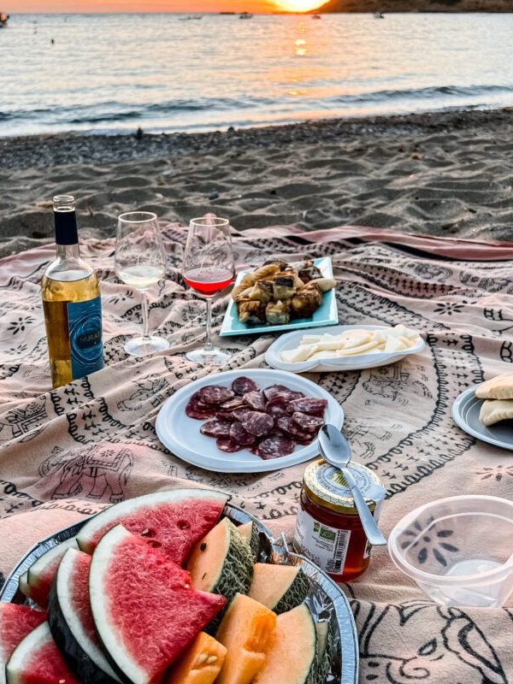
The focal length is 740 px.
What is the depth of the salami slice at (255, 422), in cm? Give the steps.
Edges: (241, 423), (274, 423)
Actual size across the view ≈ 4.1 cm
Size in the image = 274 − 241 = 33 px
Depth = focal length × actual size ÷ size in the image = 740 × 4.1 ÷ 33 = 91.9 cm
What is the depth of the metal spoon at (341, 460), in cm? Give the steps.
Edges: (322, 426), (382, 545)
Actual size across the view ≈ 12.3 cm
Size in the image = √((382 − 322)² + (545 − 426)²) = 133 px
Depth = focal length × actual size ÷ size in the image = 740 × 12.3 ÷ 133 = 68.4 cm
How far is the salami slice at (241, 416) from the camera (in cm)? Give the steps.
Edges: (235, 420), (248, 408)
Actual size across the view ≈ 2.2 cm
Size in the image = √((248 − 235)² + (420 − 408)²) = 18 px
Depth = focal length × actual size ÷ size in the image = 740 × 2.2 ÷ 18 = 90.4 cm
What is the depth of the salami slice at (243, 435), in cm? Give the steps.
Edges: (230, 424), (251, 445)
Actual size across the view ≈ 3.6 cm
Size in the image = √((251 − 230)² + (445 − 424)²) = 30 px
Depth = focal length × actual size ÷ size in the image = 740 × 3.6 ÷ 30 = 88.8 cm
